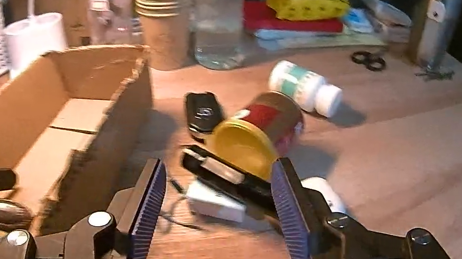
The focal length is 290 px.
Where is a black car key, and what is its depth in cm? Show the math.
Location: (204, 113)
Opposite edges: (186, 117), (222, 111)
Span in the image = √((222 − 186)² + (117 − 111)²) = 36 px
Actual span ≈ 3.7 cm
Depth = focal length × actual span / span in the image = 290 × 3.7 / 36 = 29.8 cm
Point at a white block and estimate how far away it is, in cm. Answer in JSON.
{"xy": [215, 204], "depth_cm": 18.8}
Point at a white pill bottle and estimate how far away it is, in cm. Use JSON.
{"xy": [302, 87], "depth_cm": 29.3}
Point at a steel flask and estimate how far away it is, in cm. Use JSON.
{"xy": [438, 22], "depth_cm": 34.4}
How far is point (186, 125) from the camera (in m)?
0.288
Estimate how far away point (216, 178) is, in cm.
18.8
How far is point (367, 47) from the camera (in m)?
0.458
